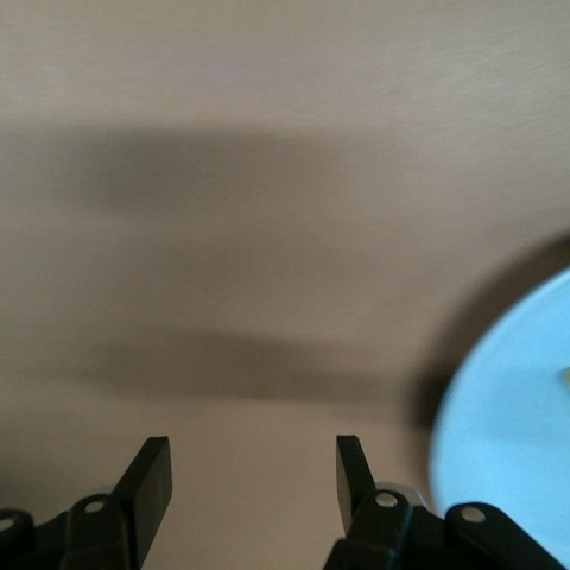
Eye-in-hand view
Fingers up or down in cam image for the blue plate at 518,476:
down
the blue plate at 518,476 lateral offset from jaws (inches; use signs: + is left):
-4.9
